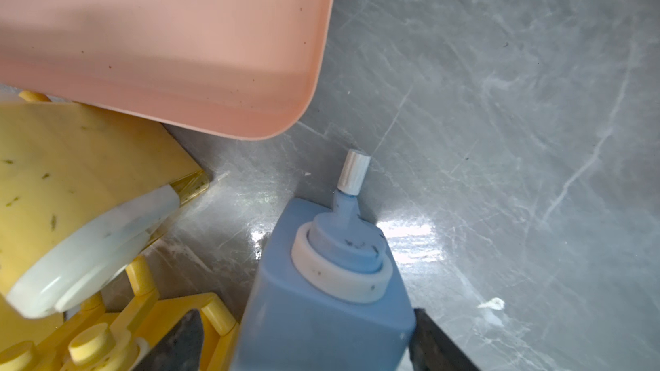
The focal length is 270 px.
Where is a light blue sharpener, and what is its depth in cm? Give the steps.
Location: (320, 343)
Edges: (257, 273), (415, 321)
Size in the image = sqrt((415 - 257)^2 + (321 - 273)^2) = 165 px
True size: about 5.1 cm
Depth = focal length * true size / size in the image = 270 * 5.1 / 165 = 8.3 cm
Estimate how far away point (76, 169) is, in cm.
9.6
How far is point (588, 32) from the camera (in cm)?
12.6
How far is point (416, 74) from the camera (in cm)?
13.8
